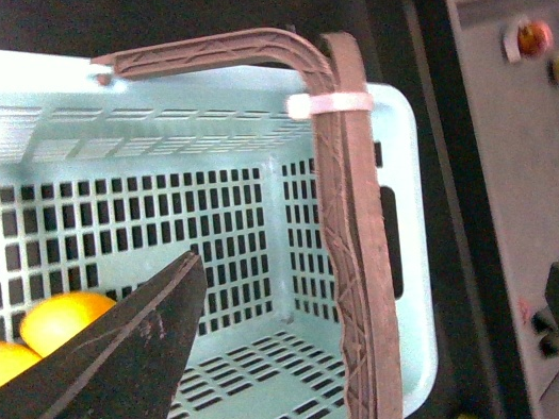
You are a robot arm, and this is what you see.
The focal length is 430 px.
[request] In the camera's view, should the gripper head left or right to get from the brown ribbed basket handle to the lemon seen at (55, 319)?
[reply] Left
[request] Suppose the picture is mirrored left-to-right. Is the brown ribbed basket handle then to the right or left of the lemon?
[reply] Left
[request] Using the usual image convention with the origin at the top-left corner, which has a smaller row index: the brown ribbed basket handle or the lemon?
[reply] The brown ribbed basket handle
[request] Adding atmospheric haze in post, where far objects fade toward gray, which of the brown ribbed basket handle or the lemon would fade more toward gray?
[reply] The lemon
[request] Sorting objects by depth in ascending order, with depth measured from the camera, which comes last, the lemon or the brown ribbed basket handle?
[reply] The lemon
